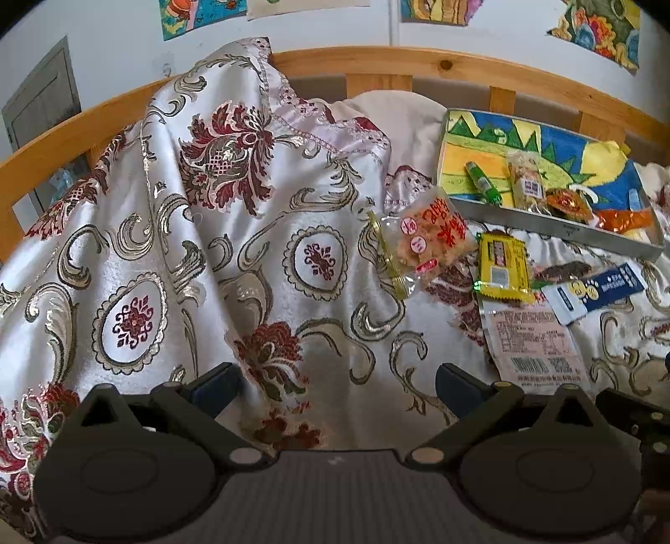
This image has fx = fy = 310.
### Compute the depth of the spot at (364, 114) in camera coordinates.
Roughly 425 millimetres from the viewpoint.

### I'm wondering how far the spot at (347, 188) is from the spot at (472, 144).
roughly 268 millimetres

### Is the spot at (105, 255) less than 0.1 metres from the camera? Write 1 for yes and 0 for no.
0

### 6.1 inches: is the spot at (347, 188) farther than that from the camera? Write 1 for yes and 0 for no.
1

